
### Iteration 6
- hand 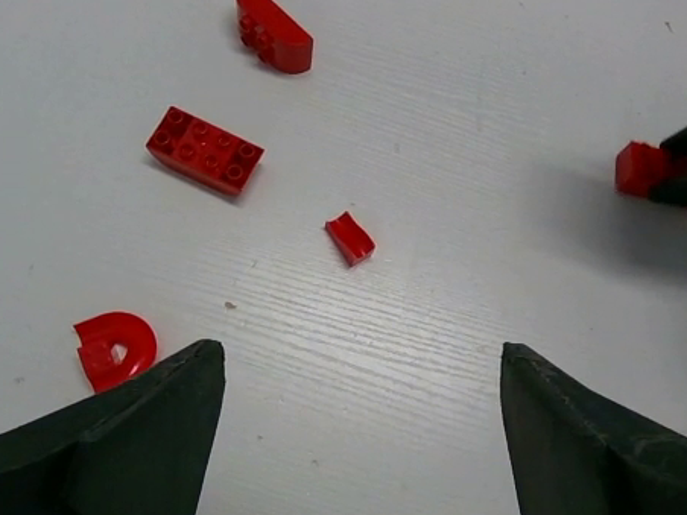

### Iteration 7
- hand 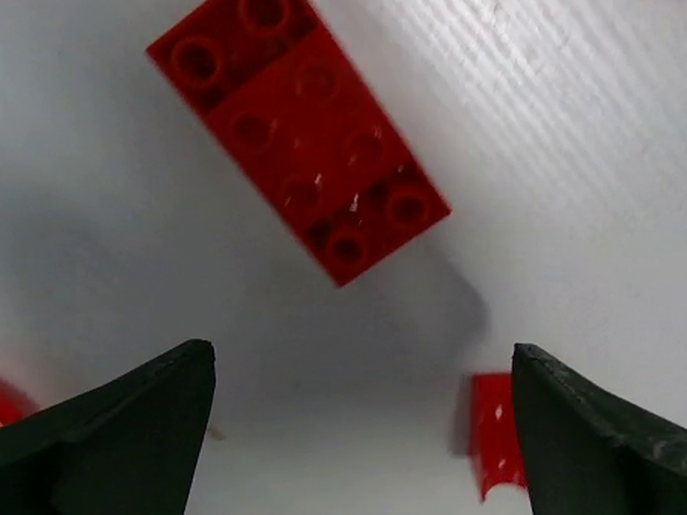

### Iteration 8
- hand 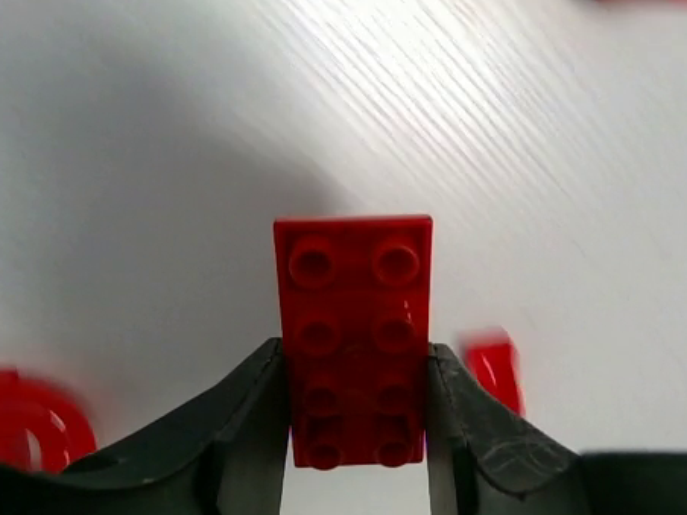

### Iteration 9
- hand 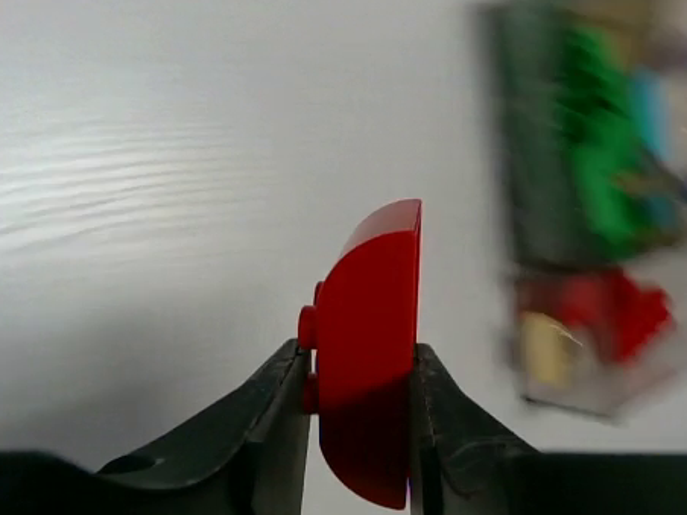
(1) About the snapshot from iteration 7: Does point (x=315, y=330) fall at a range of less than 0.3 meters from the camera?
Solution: yes
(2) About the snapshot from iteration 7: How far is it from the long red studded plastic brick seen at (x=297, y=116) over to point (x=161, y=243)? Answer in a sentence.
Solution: From the long red studded plastic brick seen at (x=297, y=116) to point (x=161, y=243) it is 0.054 meters.
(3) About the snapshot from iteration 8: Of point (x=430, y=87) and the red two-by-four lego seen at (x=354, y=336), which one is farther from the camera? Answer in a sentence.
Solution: Of the red two-by-four lego seen at (x=354, y=336) and point (x=430, y=87), the camera is farther from point (x=430, y=87).
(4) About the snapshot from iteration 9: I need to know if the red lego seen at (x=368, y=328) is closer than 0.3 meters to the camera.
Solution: yes
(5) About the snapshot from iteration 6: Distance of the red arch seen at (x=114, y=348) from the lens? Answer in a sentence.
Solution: The red arch seen at (x=114, y=348) sits 0.340 meters from the camera.
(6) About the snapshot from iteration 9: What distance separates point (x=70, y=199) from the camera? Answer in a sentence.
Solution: As far as I can tell, point (x=70, y=199) is 0.233 meters from the camera.
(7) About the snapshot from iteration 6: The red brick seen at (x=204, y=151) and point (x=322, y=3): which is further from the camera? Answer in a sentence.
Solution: Comparing how far the red brick seen at (x=204, y=151) and point (x=322, y=3) are from the camera, the farther is point (x=322, y=3).
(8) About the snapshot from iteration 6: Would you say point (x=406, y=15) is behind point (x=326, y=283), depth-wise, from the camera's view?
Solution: yes
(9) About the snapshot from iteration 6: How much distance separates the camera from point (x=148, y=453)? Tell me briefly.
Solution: The camera is separated from point (x=148, y=453) by 0.104 meters.
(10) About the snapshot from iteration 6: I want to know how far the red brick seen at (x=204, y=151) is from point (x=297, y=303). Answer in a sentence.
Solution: As the crow flies, the red brick seen at (x=204, y=151) to point (x=297, y=303) is 0.107 meters.
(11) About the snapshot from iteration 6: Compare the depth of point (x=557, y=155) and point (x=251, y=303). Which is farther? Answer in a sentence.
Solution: Ranking point (x=557, y=155) and point (x=251, y=303) by depth, the farther comes out as point (x=557, y=155).
